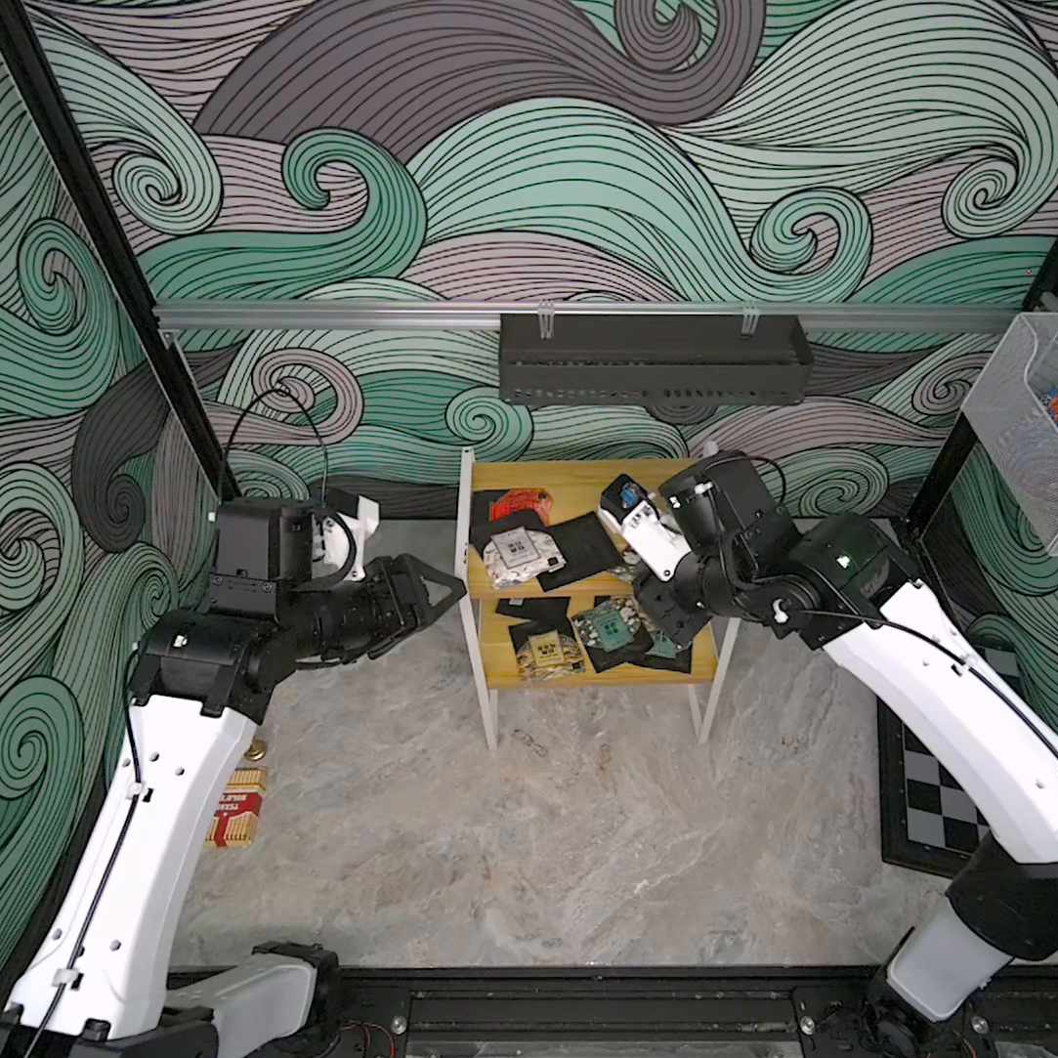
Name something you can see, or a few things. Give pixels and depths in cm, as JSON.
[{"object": "black wire mesh basket", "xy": [556, 359], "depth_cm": 97.1}, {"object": "black barcode tea bag", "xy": [542, 619], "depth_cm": 90.1}, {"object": "red gold card box", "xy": [236, 803], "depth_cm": 89.1}]
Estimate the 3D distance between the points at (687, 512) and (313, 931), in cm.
65.7
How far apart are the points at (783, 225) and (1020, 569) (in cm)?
58.9
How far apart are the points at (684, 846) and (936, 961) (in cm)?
33.3
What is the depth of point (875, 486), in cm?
123.5
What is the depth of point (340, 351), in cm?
103.7
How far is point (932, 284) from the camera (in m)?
0.961
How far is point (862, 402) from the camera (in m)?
1.110
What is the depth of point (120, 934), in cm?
38.2
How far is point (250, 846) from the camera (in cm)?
87.4
